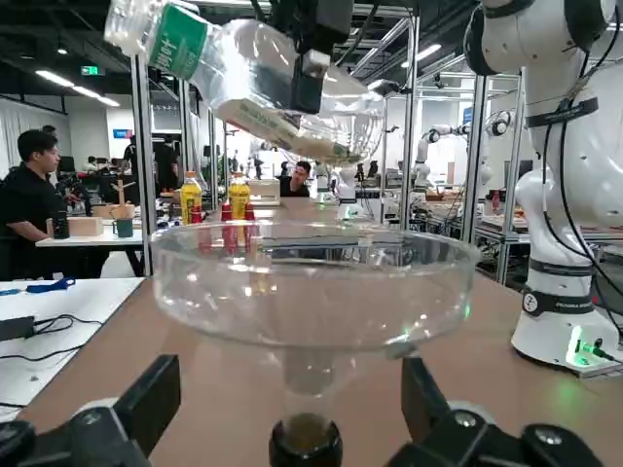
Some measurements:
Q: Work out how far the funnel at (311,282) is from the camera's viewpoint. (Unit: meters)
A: Maybe 0.104 metres.
